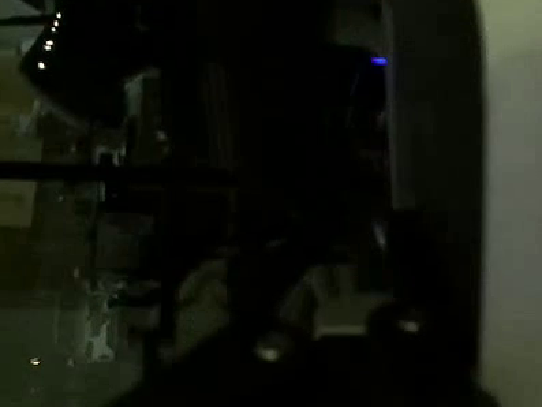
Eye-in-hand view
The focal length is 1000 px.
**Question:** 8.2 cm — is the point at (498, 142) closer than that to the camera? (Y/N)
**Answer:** N

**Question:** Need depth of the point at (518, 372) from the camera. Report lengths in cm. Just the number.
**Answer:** 12

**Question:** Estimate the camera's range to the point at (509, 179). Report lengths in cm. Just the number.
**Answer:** 11

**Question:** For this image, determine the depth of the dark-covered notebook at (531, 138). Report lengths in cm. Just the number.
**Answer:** 11

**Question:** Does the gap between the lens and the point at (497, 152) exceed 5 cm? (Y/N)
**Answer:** Y

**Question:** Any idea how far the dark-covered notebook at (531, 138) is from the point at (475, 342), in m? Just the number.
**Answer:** 0.03

